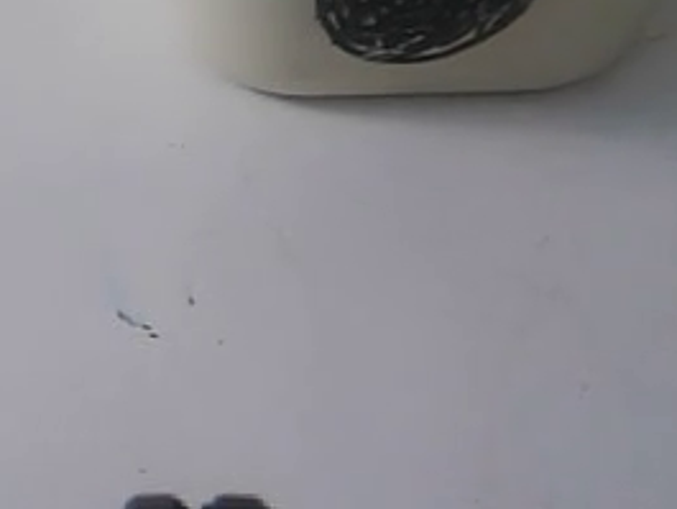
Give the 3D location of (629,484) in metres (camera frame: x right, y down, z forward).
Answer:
(0.061, 0.049, 0.280)

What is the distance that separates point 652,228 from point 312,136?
96mm

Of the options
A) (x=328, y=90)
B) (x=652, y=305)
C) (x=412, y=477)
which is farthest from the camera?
(x=328, y=90)

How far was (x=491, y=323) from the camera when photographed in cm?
31.5

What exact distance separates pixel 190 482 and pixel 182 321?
5.0cm

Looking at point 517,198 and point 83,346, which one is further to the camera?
point 517,198

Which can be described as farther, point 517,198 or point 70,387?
point 517,198

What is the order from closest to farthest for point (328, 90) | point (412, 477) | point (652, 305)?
point (412, 477)
point (652, 305)
point (328, 90)

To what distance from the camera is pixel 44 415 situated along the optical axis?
272 mm

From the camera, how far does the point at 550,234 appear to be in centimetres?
34.5

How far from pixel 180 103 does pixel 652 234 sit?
13.8cm

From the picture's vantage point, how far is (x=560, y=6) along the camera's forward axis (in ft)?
1.17

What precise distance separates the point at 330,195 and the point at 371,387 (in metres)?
0.07

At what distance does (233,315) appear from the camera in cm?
30.5

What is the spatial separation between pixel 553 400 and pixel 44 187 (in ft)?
0.47

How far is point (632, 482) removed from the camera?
0.922ft

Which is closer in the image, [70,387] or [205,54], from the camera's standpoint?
[70,387]

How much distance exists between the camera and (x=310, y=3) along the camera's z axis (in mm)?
338

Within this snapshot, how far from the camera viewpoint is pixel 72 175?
1.117ft

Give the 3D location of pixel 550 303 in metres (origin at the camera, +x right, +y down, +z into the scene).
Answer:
(0.052, 0.012, 0.323)

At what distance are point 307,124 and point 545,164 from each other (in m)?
0.07

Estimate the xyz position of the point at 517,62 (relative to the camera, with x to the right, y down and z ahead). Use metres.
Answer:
(0.051, -0.055, 0.372)

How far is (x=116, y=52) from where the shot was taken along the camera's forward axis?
39.2 centimetres
